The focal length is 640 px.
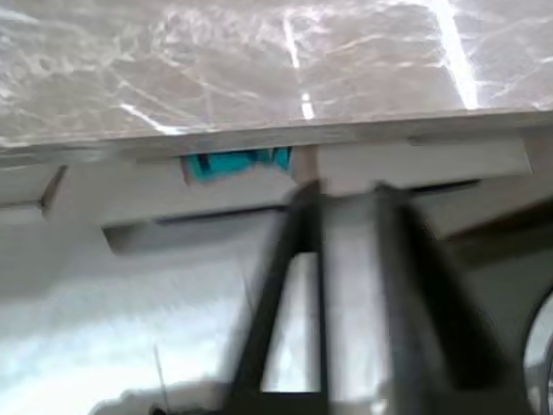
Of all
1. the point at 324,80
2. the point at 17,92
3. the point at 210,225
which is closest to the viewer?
the point at 17,92

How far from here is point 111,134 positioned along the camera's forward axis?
1.116 ft

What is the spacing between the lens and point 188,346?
1.213 m

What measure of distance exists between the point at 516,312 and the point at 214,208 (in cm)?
61.6

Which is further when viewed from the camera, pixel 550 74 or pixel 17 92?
pixel 550 74

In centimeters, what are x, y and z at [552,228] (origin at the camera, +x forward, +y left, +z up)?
(104.7, -45.5, -3.5)

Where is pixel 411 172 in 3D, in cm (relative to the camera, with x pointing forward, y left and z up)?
(91.7, -19.2, 5.0)

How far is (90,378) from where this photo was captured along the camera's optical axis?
113.2 centimetres

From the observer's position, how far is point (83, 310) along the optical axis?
115.0 centimetres

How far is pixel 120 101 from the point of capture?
13.68 inches

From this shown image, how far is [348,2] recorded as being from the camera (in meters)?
0.435

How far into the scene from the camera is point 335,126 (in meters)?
0.406

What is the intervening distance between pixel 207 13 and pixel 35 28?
99mm

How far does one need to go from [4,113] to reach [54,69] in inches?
1.40

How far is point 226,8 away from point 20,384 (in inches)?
35.58

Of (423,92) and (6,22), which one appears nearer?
(6,22)

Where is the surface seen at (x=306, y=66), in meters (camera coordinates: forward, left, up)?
(0.406, -0.019, 0.088)

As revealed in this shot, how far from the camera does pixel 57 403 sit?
110.3 centimetres

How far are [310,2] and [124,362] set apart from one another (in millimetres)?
897

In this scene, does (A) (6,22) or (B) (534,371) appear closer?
(A) (6,22)

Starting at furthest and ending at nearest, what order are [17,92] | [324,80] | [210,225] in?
[210,225] → [324,80] → [17,92]

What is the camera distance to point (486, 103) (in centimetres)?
46.4

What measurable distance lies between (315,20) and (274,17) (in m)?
0.030
